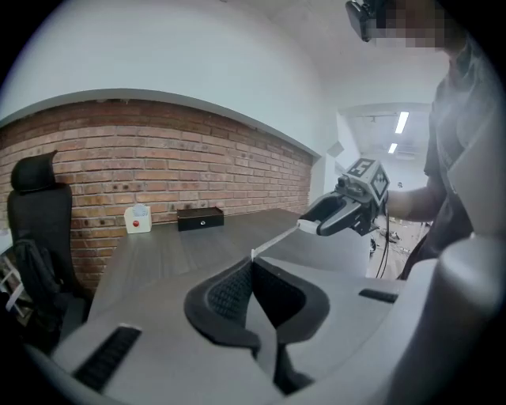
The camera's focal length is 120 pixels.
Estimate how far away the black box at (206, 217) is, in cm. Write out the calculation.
True size ≈ 24.0 cm
Endpoints: (177, 220), (223, 216)
Size in pixels = sqrt((223 - 177)^2 + (220 - 216)^2) = 46 px
Distance from the camera = focal length * true size / size in pixels = 120 * 24.0 / 46 = 62.6 cm
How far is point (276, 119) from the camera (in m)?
0.83
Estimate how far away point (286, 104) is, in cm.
86.7
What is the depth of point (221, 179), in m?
0.79
